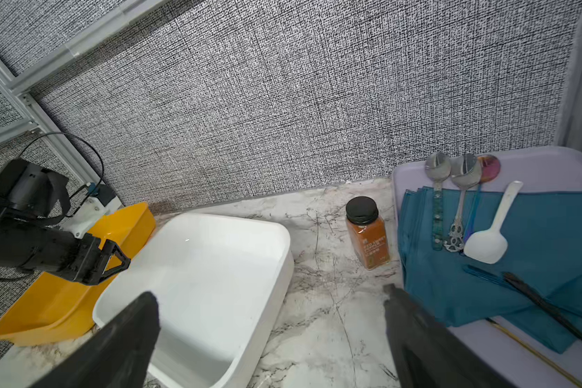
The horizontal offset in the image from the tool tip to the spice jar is 13.3 cm right.
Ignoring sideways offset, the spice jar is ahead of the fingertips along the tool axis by 20.4 cm.
